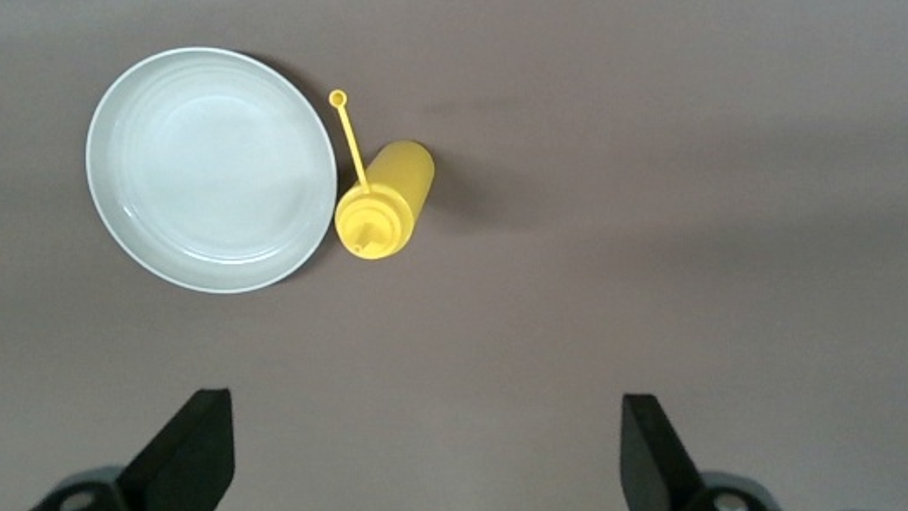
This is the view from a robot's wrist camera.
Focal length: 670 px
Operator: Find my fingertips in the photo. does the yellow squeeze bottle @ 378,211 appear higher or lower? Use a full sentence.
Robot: In the photo, the yellow squeeze bottle @ 378,211 appears higher than the fingertips.
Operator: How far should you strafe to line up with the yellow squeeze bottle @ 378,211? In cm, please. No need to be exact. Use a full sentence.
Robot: Laterally, the yellow squeeze bottle @ 378,211 lies away from the gripper tips by 4 centimetres left.
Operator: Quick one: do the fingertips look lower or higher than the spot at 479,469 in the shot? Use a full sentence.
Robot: In the shot, the fingertips appear higher than the spot at 479,469.
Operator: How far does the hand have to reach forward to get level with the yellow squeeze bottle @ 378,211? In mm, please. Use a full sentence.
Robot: Measured along the approach axis, the fingertips are short of the yellow squeeze bottle @ 378,211 by 226 millimetres.
